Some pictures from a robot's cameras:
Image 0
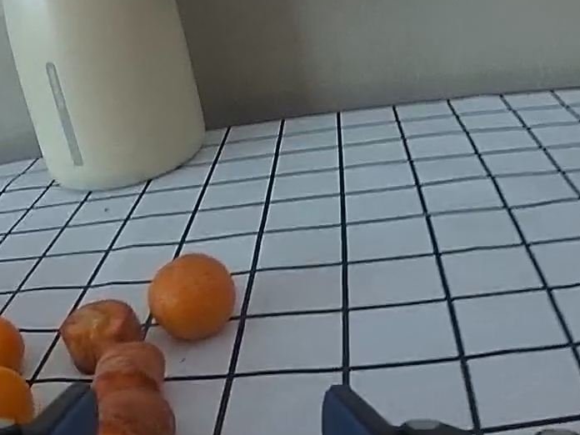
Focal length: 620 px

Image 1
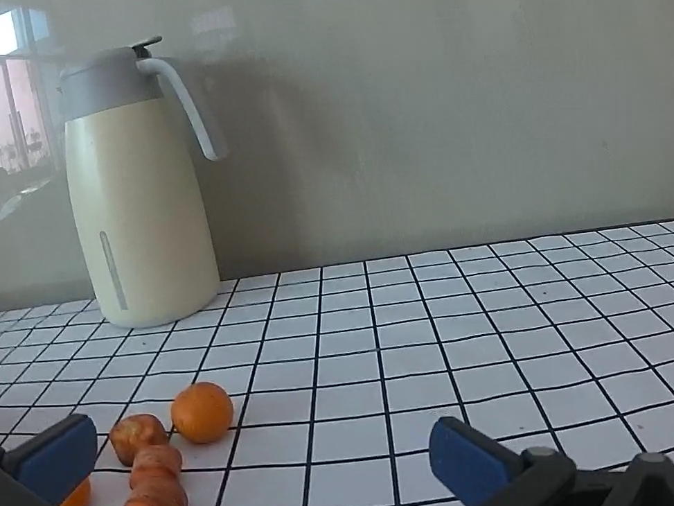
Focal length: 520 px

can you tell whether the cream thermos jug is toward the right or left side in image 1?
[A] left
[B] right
A
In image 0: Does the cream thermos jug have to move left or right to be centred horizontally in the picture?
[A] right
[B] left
A
